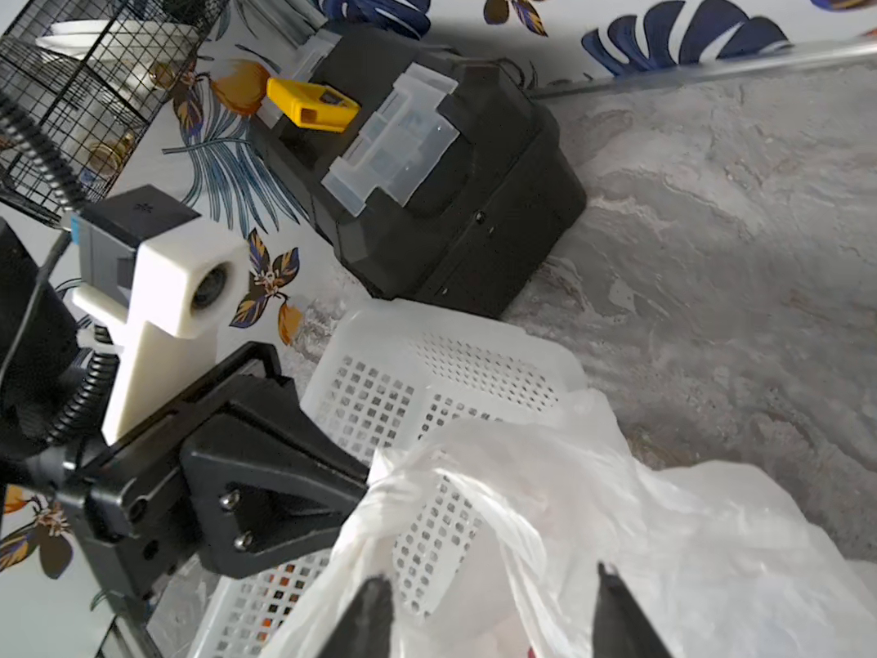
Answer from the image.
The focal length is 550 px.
left or right from the jaws to the basket located at [418, 364] ... left
forward gap from the jaw tips along the gripper's pointing direction to the basket located at [418, 364] (millimetres) ... 375
